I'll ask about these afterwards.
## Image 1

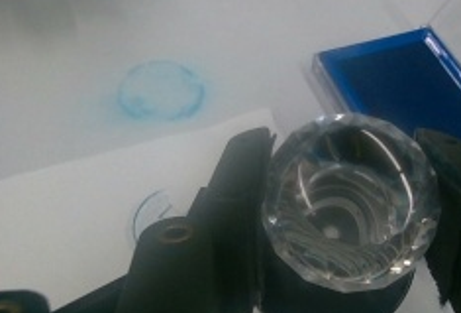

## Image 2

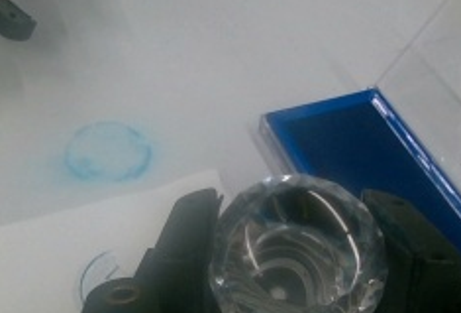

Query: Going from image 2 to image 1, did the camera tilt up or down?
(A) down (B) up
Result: A
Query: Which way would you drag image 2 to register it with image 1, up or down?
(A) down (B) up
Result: B
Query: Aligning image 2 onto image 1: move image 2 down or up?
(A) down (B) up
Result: B
